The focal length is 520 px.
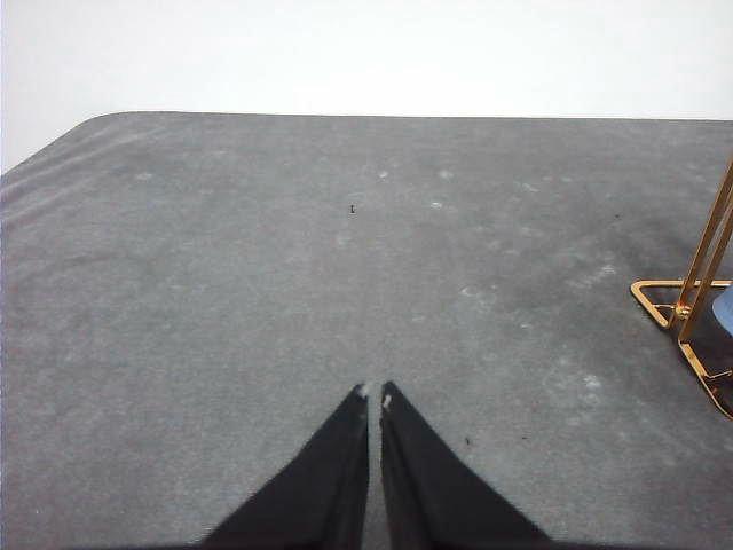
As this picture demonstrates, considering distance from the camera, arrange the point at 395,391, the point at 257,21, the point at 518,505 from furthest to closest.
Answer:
the point at 257,21
the point at 518,505
the point at 395,391

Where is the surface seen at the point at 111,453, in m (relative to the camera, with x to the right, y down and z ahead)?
(-0.128, 0.086, 0.255)

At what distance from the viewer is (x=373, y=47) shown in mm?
654

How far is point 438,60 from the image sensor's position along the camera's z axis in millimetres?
660

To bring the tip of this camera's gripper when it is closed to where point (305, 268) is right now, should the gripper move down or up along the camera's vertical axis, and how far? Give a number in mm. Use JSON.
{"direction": "up", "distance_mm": 35}

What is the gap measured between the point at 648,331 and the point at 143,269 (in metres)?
0.353

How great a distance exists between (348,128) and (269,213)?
247mm

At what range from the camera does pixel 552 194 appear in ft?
1.646

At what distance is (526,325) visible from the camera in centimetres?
33.7

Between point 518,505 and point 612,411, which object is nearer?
point 518,505

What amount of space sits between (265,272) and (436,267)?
129 mm

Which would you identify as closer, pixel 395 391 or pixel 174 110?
pixel 395 391

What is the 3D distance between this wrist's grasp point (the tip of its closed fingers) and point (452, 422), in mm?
160

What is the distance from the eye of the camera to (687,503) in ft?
0.764

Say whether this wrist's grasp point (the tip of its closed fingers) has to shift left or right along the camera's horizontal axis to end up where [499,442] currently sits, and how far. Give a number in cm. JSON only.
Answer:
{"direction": "right", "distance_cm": 6.1}

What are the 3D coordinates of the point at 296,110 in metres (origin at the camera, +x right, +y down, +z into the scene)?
(-0.106, -0.222, 0.700)

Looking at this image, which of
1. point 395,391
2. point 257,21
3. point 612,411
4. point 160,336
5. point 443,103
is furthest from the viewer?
point 443,103

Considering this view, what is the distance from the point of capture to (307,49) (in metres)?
0.658

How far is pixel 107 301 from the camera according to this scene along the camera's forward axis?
0.356 m

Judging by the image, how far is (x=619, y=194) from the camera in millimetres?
502

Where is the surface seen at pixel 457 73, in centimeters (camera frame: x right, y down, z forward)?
(10.6, -25.9, 67.0)

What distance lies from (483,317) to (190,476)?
7.79 inches

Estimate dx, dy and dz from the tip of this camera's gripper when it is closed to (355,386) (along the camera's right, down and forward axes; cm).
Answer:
(-1.2, 3.2, 16.3)

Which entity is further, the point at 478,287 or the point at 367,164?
the point at 367,164

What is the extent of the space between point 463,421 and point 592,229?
0.821 feet

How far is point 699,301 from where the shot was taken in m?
0.295

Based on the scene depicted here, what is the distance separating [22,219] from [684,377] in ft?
1.703
